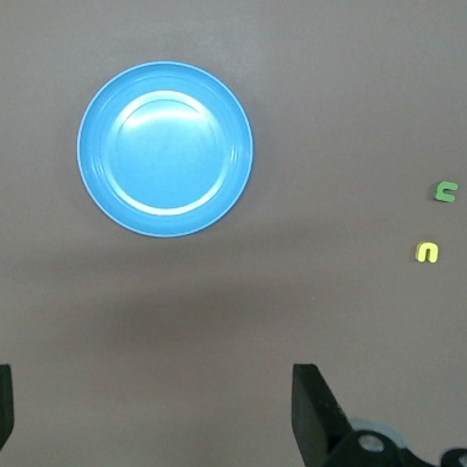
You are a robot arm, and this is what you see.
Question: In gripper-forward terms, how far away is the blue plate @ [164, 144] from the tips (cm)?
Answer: Approx. 39.5 cm.

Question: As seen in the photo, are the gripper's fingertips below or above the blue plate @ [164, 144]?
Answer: The gripper's fingertips appear below the blue plate @ [164, 144] in the photo.

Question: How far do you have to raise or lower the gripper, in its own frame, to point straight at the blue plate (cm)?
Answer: Jog 8.7 cm up.

